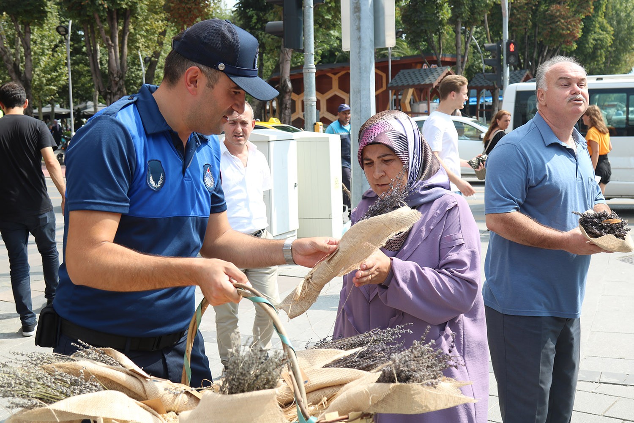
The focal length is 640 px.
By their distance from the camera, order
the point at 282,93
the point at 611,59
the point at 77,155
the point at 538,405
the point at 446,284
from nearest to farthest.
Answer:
1. the point at 77,155
2. the point at 446,284
3. the point at 538,405
4. the point at 282,93
5. the point at 611,59

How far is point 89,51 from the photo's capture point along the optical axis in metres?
23.9

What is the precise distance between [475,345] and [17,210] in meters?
4.70

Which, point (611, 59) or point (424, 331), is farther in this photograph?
point (611, 59)

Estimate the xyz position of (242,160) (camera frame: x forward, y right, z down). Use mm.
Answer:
(5082, -589, -398)

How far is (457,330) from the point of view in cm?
250

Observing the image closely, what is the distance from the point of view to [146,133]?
206cm

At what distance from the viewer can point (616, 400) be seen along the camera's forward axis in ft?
13.7

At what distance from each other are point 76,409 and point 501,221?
82.5 inches

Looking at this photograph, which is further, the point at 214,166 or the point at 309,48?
the point at 309,48

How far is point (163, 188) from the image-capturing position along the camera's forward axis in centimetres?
205

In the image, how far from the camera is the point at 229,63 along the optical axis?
6.57 ft

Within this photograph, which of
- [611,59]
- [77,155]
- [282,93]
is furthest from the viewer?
[611,59]

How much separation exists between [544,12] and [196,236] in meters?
41.7

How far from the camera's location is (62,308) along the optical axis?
2.14 meters

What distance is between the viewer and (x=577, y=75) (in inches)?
123

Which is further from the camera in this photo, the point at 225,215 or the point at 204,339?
the point at 204,339

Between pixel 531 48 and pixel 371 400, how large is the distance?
50.2 meters

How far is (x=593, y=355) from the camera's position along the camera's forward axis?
5.00 meters

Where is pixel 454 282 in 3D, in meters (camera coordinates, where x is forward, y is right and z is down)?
(2.39, 0.51, 0.26)

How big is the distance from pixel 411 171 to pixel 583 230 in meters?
0.82

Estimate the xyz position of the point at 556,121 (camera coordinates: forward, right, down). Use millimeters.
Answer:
(3092, 1149, -433)

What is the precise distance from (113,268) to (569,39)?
140 feet
